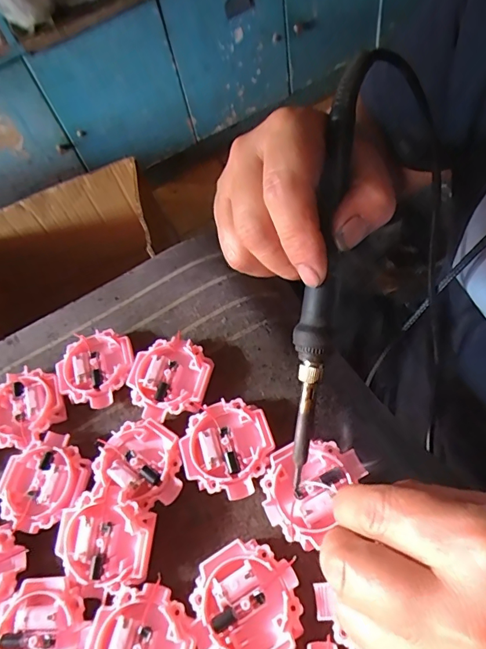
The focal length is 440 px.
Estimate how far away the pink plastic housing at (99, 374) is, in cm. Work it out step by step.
Edges: (97, 330), (97, 409)
Real span ≈ 5.3 cm
Span in pixels = 409 - 330 = 79 px
Depth = focal length × real span / span in pixels = 440 × 5.3 / 79 = 29.5 cm
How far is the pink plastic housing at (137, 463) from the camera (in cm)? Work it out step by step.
Edges: (92, 463), (182, 463)
Real span ≈ 5.2 cm
Span in pixels = 182 - 92 = 90 px
Depth = focal length × real span / span in pixels = 440 × 5.2 / 90 = 25.4 cm
